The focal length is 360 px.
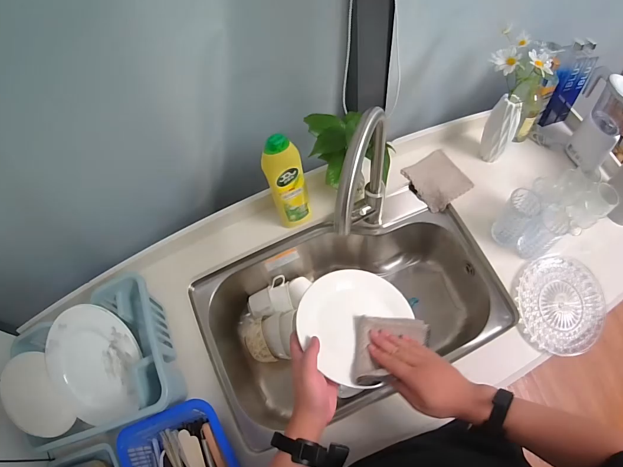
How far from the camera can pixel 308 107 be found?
819mm

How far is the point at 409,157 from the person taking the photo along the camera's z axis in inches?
32.79

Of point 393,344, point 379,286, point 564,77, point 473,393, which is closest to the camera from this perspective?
point 473,393

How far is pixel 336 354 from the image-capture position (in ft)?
1.678

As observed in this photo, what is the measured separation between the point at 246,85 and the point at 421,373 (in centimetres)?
65.6

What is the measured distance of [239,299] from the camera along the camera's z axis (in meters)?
0.882

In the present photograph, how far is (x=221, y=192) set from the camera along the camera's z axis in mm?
1011

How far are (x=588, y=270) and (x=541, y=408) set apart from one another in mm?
461

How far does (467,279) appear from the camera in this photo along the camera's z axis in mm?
774

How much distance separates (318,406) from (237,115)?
650 millimetres

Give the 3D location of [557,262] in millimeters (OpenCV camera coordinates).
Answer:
(543, 52, 670)

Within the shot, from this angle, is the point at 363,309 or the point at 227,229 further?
the point at 227,229

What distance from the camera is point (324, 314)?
21.46 inches

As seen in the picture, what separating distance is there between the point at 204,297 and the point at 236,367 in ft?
0.653

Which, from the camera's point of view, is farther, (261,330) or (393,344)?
(261,330)

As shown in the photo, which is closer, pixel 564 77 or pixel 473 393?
pixel 473 393

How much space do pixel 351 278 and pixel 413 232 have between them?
0.268 m

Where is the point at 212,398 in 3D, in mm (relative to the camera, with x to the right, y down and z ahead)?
(-202, 316, 643)

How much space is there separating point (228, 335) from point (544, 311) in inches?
28.94

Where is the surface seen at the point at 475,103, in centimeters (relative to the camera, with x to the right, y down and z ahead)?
(48.9, -41.6, 99.0)

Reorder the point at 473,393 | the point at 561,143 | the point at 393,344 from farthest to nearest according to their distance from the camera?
the point at 561,143, the point at 393,344, the point at 473,393

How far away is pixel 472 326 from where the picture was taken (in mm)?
775

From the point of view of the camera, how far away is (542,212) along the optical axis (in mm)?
609
